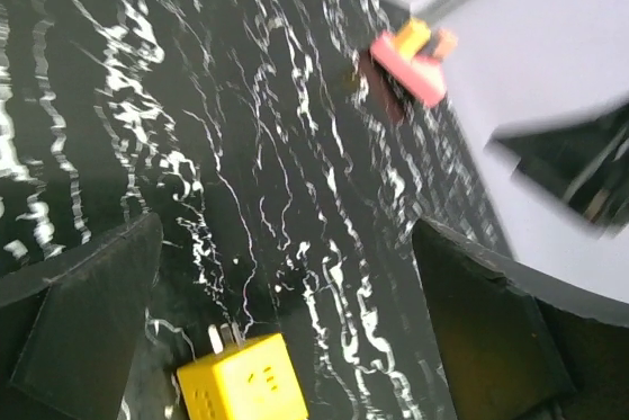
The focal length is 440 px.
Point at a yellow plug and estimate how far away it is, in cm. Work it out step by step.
Position in the image: (242, 393)
Endpoints: (184, 401), (293, 368)
Apparent size = √((293 − 184)² + (401 − 368)²) = 114 px
True size ≈ 7.9 cm
Depth = focal length × true size ÷ apparent size = 440 × 7.9 ÷ 114 = 30.5 cm
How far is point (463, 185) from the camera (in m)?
0.710
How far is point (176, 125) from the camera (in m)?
0.398
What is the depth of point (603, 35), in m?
0.666
